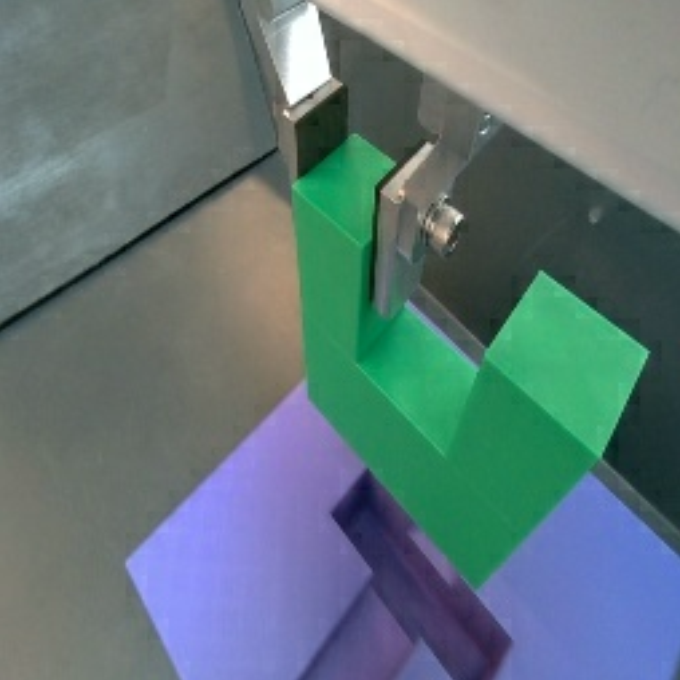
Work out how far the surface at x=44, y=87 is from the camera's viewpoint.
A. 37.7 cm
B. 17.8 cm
A.
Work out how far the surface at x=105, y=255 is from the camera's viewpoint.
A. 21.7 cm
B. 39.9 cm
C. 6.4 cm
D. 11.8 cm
B.
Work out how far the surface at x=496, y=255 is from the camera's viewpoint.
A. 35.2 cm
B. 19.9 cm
A.
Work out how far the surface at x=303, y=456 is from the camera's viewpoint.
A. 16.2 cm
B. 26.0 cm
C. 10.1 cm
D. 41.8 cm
B.
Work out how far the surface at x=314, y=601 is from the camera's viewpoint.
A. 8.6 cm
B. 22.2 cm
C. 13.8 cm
B.
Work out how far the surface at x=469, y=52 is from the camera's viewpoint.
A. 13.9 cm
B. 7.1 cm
B.
